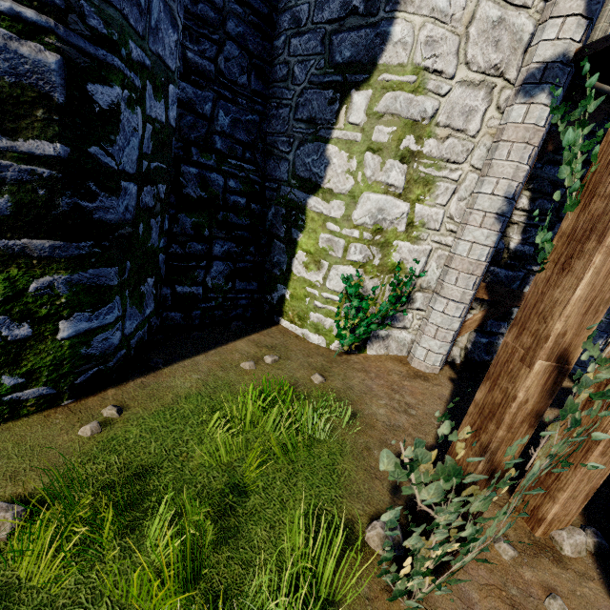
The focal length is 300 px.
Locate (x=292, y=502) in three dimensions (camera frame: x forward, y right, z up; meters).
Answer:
(2.86, -0.12, -1.85)

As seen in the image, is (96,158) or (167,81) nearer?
(96,158)

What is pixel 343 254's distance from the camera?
214 inches

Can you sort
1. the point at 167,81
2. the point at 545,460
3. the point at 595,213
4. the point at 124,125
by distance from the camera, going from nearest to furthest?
the point at 595,213
the point at 545,460
the point at 124,125
the point at 167,81

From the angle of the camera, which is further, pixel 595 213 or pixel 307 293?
pixel 307 293

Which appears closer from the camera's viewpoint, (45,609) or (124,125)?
(45,609)

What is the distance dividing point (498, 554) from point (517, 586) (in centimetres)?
25

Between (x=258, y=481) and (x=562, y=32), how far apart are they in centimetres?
653

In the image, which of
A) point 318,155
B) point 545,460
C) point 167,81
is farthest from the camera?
point 318,155

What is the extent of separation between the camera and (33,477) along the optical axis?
2545 mm

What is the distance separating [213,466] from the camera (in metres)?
3.02

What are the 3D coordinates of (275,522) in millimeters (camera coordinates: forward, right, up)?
(2658, -253, -1898)

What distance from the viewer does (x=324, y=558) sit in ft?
8.16

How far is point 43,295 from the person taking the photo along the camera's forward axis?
9.14 ft

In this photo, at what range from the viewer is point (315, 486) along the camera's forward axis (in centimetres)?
308

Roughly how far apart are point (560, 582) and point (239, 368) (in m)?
4.08

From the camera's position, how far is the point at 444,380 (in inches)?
214

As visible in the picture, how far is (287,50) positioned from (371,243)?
3862 mm

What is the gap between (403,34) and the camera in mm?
4348

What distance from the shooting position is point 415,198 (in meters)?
5.05

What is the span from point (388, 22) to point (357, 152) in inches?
67.7

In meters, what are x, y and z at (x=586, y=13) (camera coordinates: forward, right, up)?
(3.84, 3.54, 3.66)

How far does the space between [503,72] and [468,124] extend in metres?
0.78
